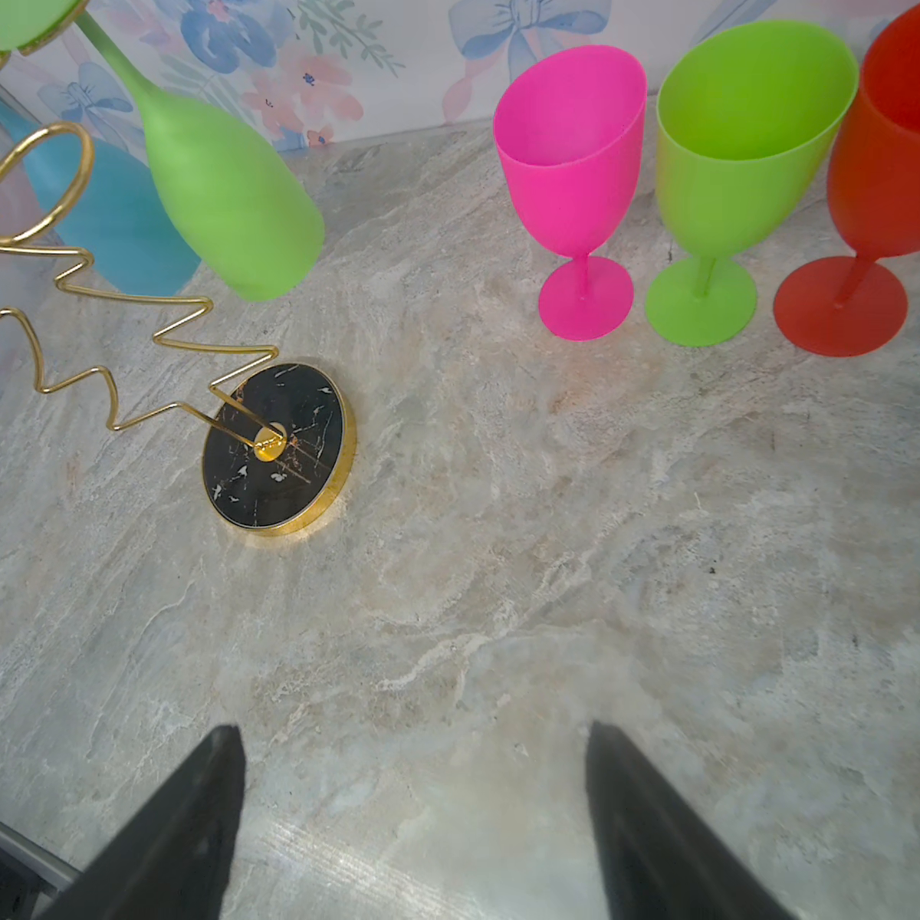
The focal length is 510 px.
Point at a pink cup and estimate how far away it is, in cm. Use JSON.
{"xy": [572, 110], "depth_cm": 31.8}
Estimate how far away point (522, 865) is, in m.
0.322
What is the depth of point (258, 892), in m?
0.372
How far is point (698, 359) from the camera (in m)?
0.382
